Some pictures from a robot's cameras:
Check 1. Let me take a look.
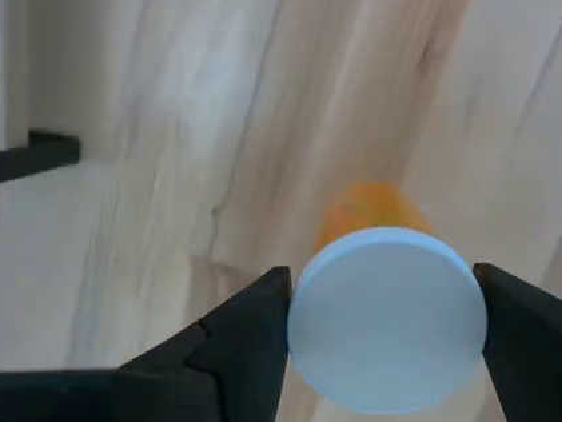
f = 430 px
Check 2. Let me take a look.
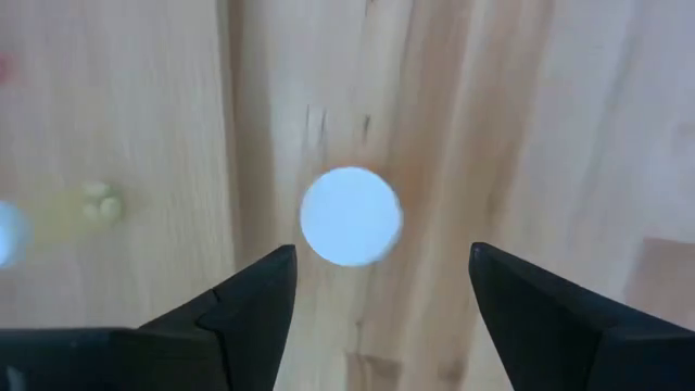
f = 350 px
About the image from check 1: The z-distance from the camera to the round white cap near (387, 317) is 9.0 centimetres.
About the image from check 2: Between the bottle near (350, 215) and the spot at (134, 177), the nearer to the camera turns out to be the bottle near (350, 215).
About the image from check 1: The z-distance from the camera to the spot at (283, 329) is 9.5 centimetres.
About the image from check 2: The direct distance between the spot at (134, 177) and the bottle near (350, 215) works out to 11.9 centimetres.
